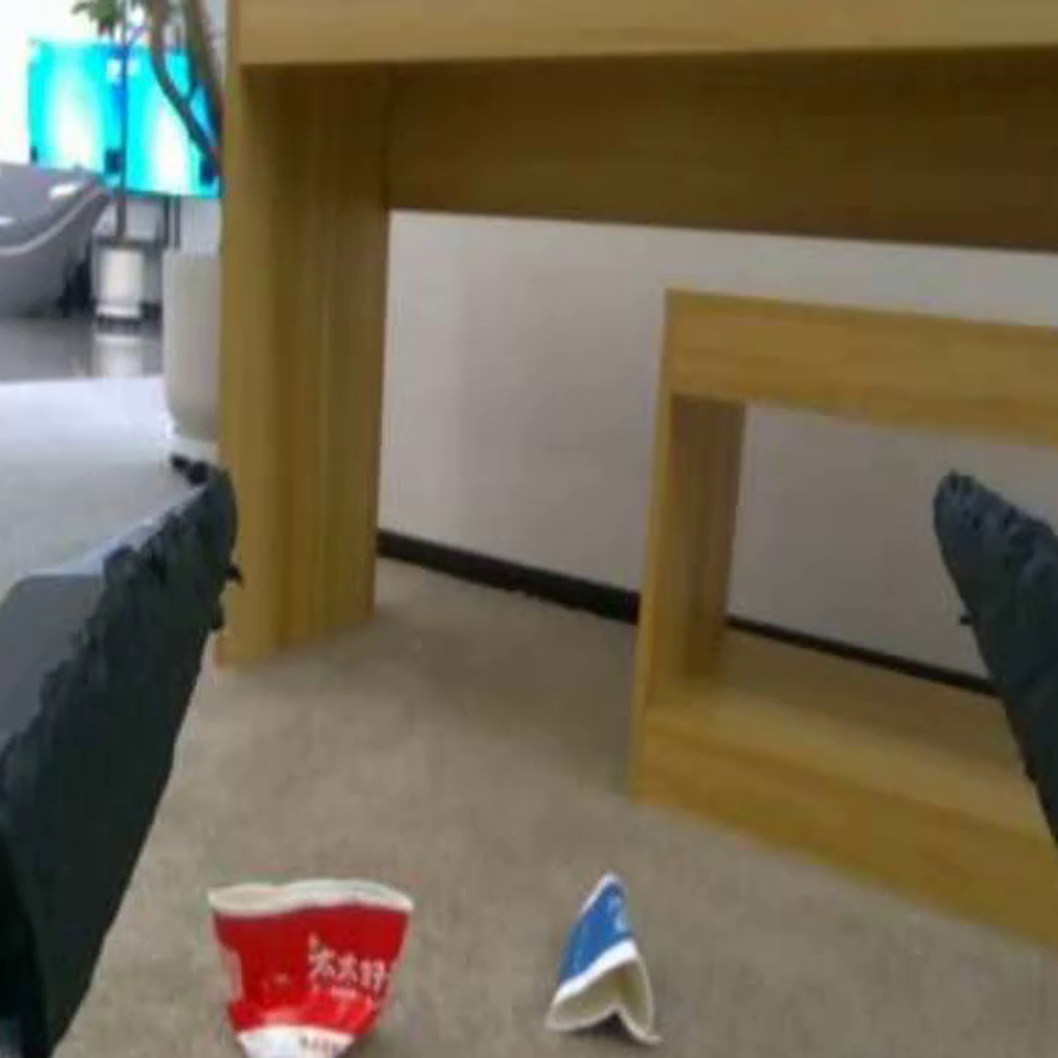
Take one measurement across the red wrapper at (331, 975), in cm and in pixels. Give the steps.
Actual size ≈ 13.1 cm
Edge pixels: (227, 975), (392, 975)
Size in pixels = 392 - 227 = 165 px
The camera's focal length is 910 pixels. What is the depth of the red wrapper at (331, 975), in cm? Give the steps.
Distance = focal length * actual size / size in pixels = 910 * 13.1 / 165 = 72.2 cm
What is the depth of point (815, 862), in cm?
104.1
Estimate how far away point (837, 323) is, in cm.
100.6
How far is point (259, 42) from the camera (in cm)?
128.3
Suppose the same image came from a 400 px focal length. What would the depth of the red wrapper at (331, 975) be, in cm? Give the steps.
Distance = focal length * actual size / size in pixels = 400 * 13.1 / 165 = 31.8 cm
